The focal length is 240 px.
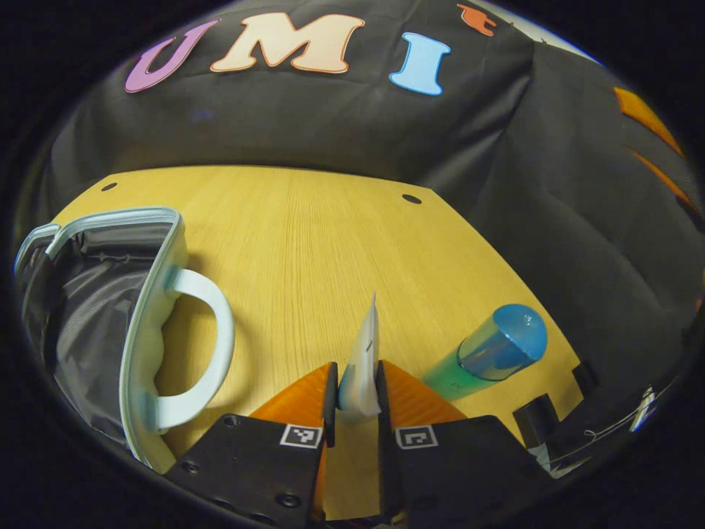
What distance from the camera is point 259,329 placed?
0.20 metres

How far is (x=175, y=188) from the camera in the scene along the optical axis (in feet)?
1.24

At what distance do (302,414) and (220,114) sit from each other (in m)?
0.67

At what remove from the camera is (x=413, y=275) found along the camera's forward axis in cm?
31.8

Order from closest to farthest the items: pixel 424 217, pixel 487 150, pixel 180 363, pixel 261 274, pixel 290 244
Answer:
pixel 180 363 → pixel 261 274 → pixel 290 244 → pixel 424 217 → pixel 487 150

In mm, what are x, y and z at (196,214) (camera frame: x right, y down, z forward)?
(-260, -95, 321)

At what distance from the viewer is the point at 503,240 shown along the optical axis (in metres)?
0.71

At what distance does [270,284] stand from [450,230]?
39.6cm

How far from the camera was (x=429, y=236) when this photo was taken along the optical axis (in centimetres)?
42.4

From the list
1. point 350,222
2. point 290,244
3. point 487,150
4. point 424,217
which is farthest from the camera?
point 487,150

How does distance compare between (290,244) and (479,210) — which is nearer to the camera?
(290,244)

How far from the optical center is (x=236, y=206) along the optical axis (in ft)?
1.19

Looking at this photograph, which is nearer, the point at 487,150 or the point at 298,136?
the point at 298,136

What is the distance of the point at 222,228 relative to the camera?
30.6 centimetres

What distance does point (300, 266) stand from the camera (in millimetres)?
281

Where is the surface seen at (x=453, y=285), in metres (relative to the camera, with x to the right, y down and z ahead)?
(0.148, 0.034, 0.321)

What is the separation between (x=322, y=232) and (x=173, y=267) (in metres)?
0.23

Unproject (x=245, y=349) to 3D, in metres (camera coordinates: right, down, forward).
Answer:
(-0.094, 0.083, 0.178)

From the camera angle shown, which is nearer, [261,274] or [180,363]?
[180,363]

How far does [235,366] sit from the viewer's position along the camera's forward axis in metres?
0.16

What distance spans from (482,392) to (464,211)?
745 mm

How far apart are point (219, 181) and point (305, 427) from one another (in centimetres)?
54.0

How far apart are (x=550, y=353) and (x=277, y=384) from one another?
383 millimetres
